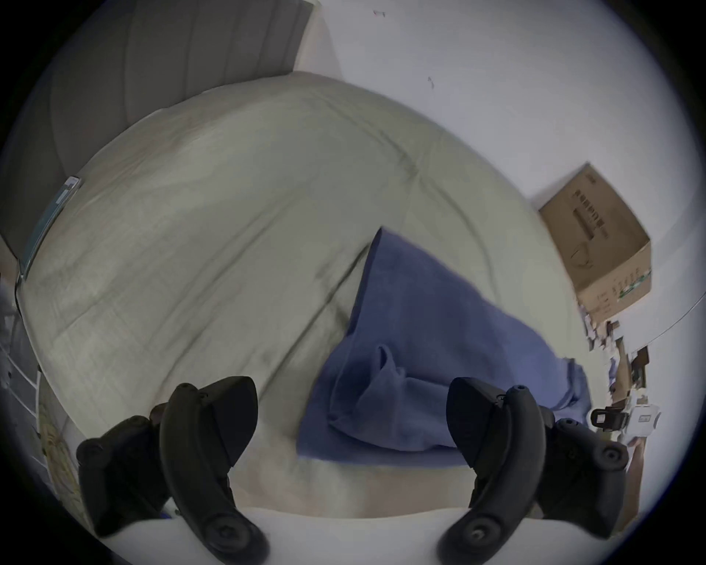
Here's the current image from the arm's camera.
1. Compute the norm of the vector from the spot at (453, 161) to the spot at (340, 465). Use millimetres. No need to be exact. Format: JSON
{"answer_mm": 636}
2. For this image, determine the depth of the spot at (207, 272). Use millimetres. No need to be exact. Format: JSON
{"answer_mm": 128}
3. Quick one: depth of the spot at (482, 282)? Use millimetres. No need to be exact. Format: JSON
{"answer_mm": 247}
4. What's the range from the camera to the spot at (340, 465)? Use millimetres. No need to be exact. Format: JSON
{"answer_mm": 101}
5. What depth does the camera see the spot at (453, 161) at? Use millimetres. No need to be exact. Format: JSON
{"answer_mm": 459}
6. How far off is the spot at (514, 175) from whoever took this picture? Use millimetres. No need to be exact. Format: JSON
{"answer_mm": 790}
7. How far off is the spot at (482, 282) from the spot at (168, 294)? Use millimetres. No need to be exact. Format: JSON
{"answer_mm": 333}
